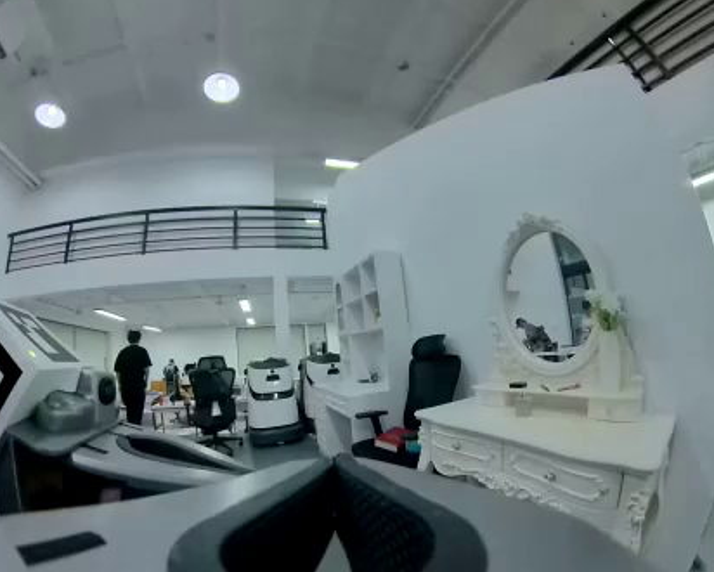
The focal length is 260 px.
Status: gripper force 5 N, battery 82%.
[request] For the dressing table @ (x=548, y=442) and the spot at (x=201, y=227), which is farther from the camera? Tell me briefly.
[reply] The spot at (x=201, y=227) is farther.
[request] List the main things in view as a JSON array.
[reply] ["dressing table", "oval mirror", "vase of white flowers", "office chairs", "white desk with shelves", "person in black", "black railing", "ceiling lights", "white and black machines"]
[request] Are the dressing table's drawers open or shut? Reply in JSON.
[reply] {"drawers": "shut"}
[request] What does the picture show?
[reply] It shows a large white room with an ornate dressing table and mirror on the right, and office chairs, machines and people further back beneath a railed balcony.
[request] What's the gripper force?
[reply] The gripper force is 5 N.
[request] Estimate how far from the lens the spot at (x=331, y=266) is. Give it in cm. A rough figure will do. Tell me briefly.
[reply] 428 centimeters from the camera.
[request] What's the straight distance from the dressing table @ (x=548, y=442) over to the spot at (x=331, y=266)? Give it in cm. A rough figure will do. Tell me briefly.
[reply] Estimated: 389 centimeters.
